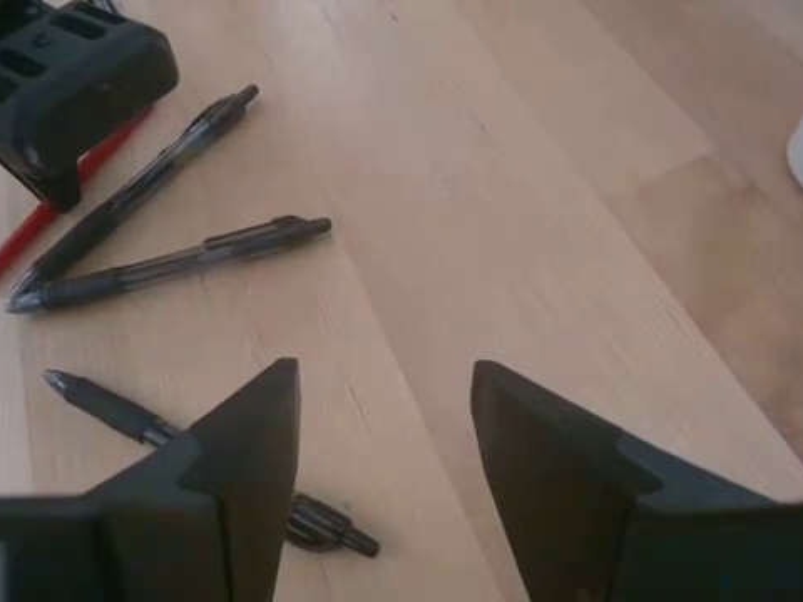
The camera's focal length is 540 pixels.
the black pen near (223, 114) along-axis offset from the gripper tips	0.17 m
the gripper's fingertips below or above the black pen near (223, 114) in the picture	below
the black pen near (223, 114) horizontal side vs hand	left
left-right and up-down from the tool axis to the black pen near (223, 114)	left by 0.07 m; up by 0.05 m
